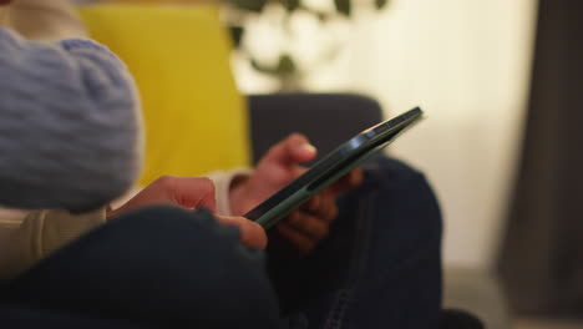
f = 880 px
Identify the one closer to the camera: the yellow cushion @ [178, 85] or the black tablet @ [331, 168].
The black tablet.
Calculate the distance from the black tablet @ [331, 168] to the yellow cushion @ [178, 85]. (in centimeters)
47.9 cm.
